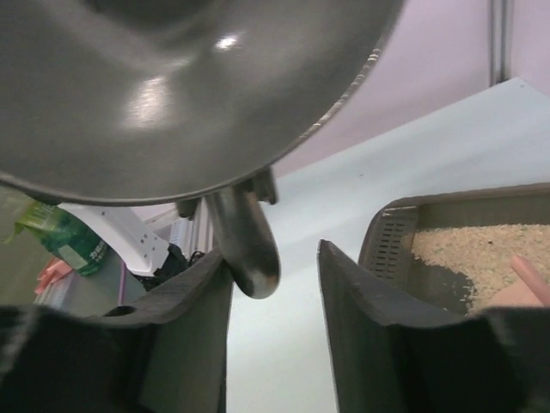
(1) distance from camera to the point at (490, 95)?
Solution: 70.3 centimetres
(2) Kindly provide the distance between the point at (490, 95) and the point at (484, 103).
Solution: 2.7 centimetres
(3) The point at (159, 386) or the point at (52, 215): which one is nearer the camera?
Solution: the point at (159, 386)
(4) How far from the camera would you say the point at (253, 231) is?
Solution: 11.4 centimetres
